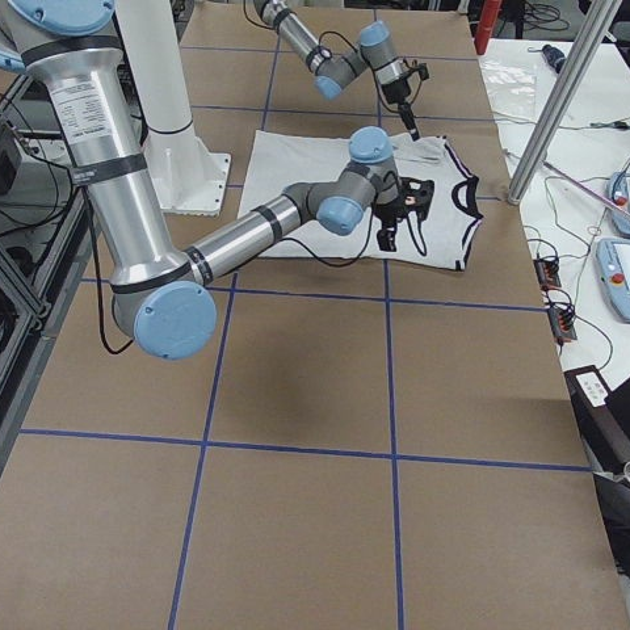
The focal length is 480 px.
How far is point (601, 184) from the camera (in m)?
1.65
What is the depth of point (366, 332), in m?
1.18
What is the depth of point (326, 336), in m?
1.18
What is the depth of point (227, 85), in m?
1.79
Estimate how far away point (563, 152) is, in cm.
175.4
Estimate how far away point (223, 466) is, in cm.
99.6
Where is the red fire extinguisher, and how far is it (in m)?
(486, 20), 2.030 m
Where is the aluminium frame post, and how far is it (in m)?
(575, 79), 1.117 m
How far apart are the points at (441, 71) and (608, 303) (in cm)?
108.3
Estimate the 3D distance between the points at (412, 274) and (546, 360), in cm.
38.1
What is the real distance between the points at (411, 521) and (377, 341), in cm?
40.4
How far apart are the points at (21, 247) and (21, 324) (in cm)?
44.3
